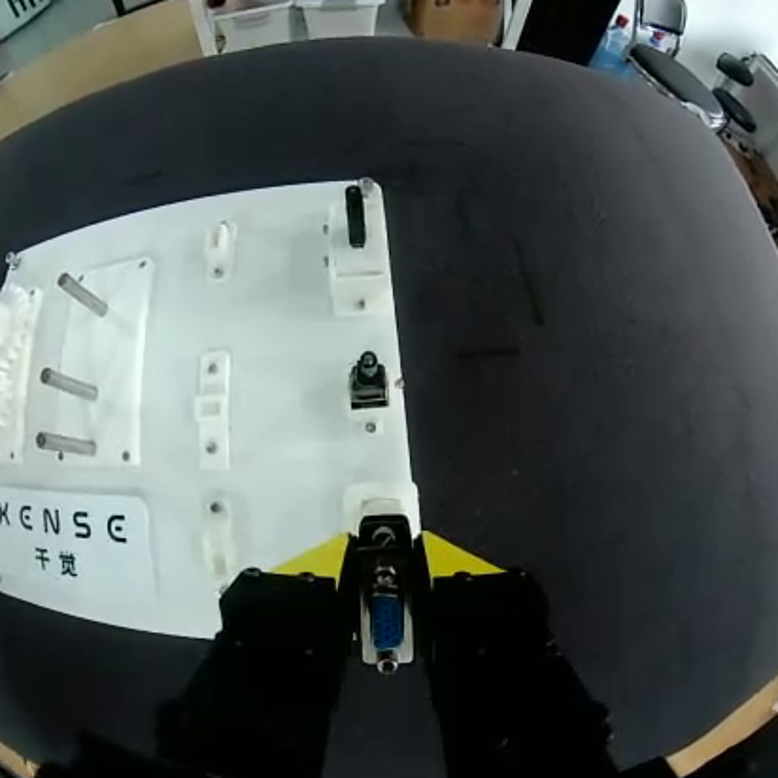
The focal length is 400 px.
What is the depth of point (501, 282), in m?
0.22
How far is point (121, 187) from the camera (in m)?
0.21
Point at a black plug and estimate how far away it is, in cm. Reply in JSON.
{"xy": [371, 378], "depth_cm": 17.1}
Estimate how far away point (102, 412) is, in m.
0.17
